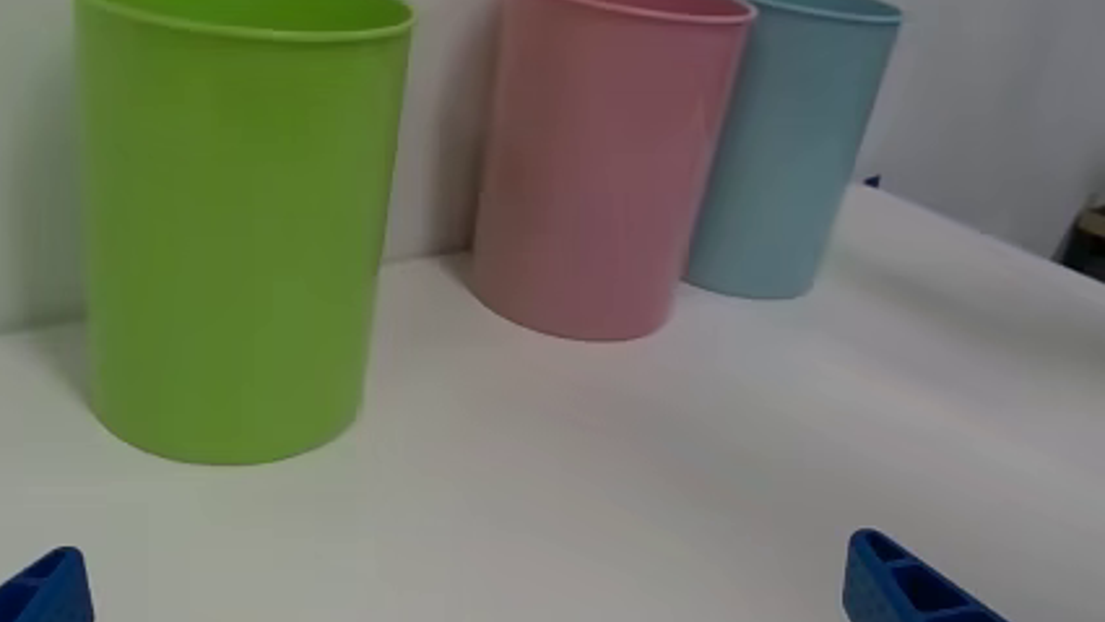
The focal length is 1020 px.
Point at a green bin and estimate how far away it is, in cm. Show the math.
Location: (243, 212)
Edges: (81, 212), (388, 212)
Size in pixels = 388 - 81 = 307 px
Real size ~ 14.2 cm
Depth = focal length * real size / size in pixels = 1020 * 14.2 / 307 = 47.2 cm
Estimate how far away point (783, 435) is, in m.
0.59
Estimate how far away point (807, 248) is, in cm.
75.2
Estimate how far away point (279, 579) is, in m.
0.44
